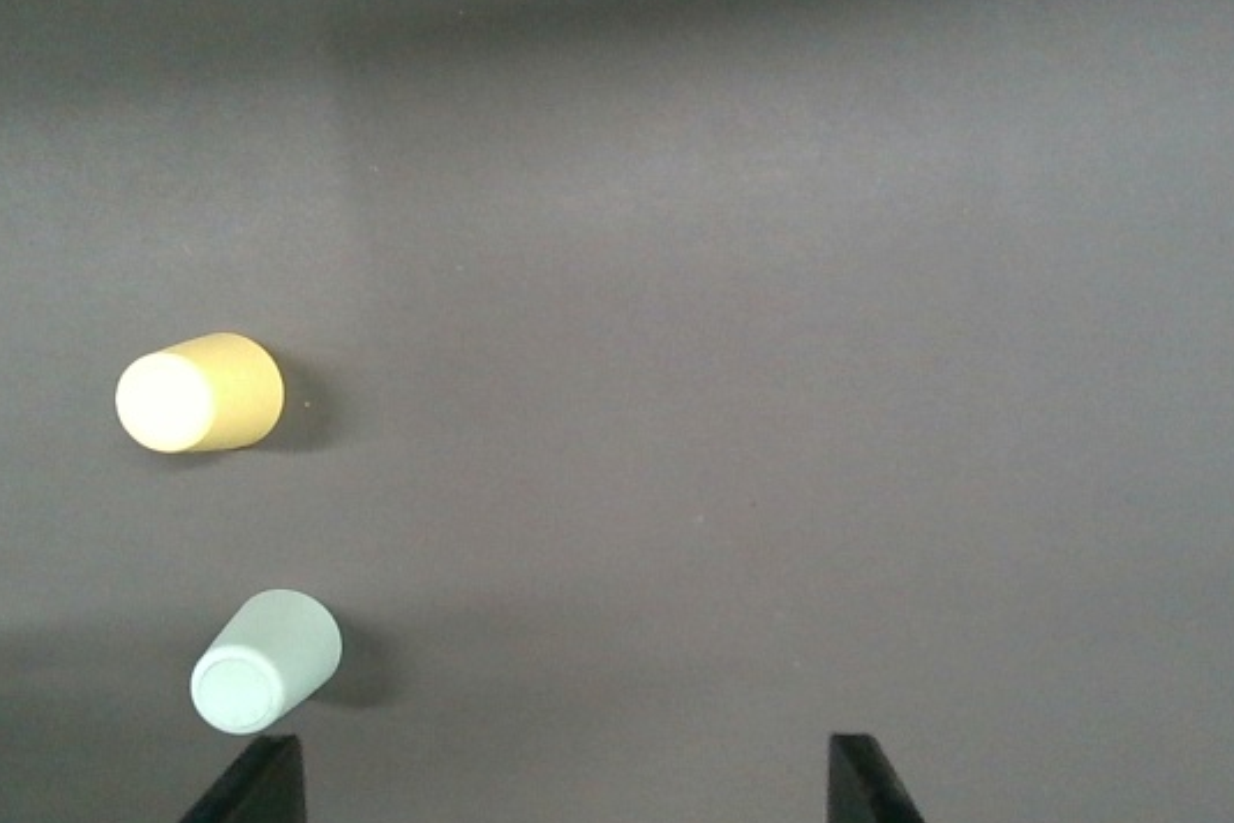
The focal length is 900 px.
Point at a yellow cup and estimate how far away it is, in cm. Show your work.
Position in the image: (209, 391)
Edges: (116, 397), (282, 388)
Apparent size = √((282 − 116)² + (397 − 388)²) = 166 px
Real size ≈ 10.1 cm
Distance = focal length × real size ÷ apparent size = 900 × 10.1 ÷ 166 = 54.8 cm
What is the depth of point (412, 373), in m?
0.59
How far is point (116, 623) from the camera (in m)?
0.61
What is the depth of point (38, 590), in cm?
60.7
